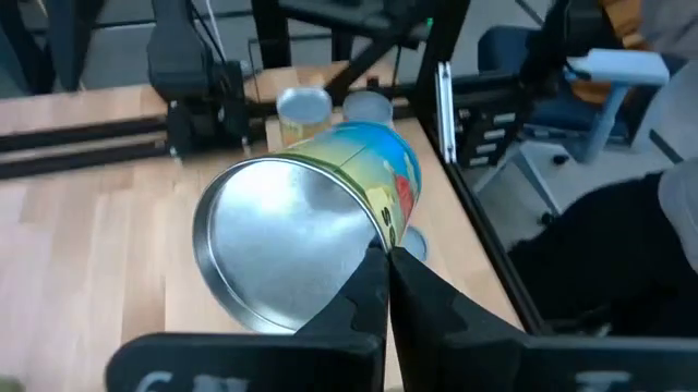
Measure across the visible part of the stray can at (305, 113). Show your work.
Real span ≈ 6.3 cm
Endpoints: (279, 118), (331, 109)
Apparent span = sqrt((331 - 279)^2 + (118 - 109)^2) = 53 px
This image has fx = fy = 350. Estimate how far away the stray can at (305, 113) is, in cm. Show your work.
Distance from the camera = focal length * real span / apparent span = 350 * 6.3 / 53 = 41.6 cm
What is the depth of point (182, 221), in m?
0.489
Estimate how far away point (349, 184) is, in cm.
10.2
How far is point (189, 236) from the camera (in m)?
0.477
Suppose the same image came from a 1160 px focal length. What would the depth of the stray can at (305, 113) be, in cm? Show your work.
Distance from the camera = focal length * real span / apparent span = 1160 * 6.3 / 53 = 137.9 cm
